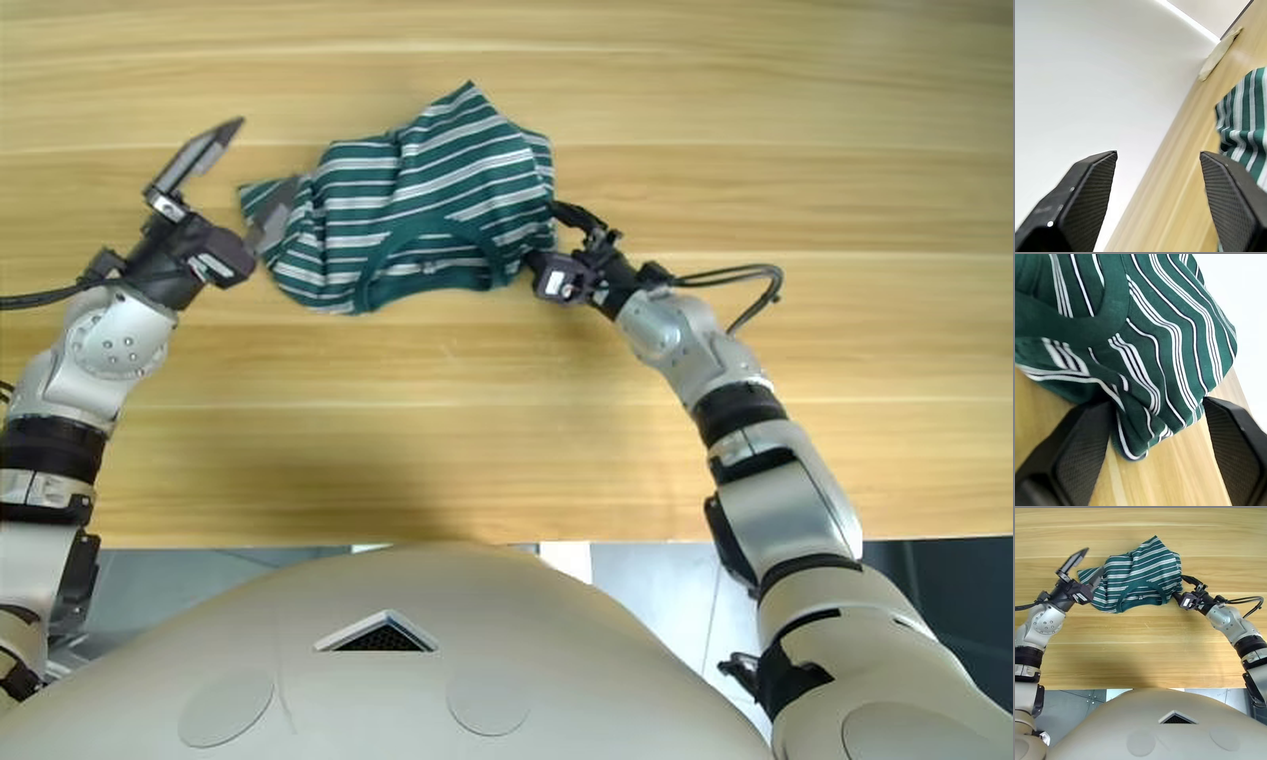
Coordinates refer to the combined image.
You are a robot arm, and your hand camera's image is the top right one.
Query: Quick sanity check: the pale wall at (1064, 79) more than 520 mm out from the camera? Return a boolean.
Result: true
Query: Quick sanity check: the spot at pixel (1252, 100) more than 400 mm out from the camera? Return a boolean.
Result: false
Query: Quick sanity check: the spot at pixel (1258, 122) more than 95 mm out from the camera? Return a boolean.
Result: true
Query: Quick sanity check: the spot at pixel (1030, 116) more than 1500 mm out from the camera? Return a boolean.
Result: false
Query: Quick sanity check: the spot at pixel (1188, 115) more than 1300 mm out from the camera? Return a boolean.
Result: false
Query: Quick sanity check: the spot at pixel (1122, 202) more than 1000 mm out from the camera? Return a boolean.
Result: false
